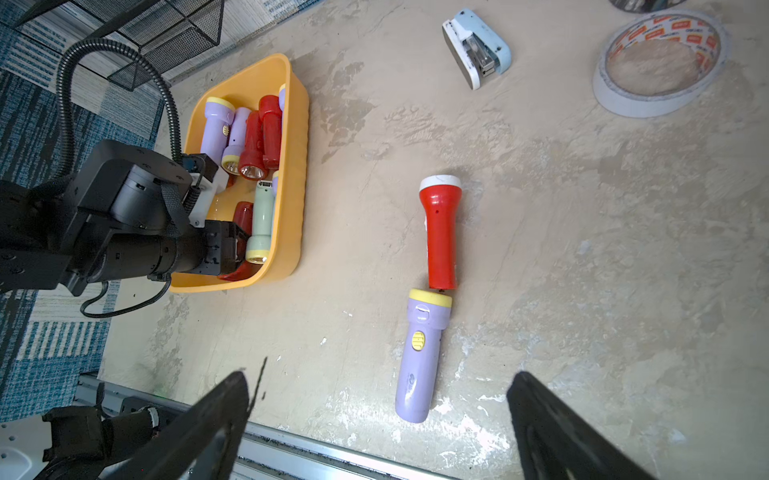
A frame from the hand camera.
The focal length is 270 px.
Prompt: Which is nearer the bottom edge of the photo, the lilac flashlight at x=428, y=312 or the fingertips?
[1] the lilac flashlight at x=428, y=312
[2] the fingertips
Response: [2] the fingertips

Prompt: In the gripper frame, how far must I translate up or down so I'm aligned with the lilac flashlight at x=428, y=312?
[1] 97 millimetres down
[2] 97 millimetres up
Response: [1] 97 millimetres down

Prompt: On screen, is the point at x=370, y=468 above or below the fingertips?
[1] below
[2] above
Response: [1] below

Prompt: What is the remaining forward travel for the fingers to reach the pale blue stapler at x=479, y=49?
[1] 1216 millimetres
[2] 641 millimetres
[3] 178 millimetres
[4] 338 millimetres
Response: [4] 338 millimetres

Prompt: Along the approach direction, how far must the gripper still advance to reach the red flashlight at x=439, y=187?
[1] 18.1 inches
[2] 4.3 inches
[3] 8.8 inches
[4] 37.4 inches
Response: [3] 8.8 inches

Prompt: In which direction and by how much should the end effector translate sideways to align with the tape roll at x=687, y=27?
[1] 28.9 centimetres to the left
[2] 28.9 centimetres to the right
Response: [2] 28.9 centimetres to the right

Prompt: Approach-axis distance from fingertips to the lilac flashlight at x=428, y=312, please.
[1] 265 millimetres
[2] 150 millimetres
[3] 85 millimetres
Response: [2] 150 millimetres

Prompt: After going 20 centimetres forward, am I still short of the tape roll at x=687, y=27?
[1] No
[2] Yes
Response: [2] Yes

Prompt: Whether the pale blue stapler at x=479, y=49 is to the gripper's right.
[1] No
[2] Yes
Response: [2] Yes

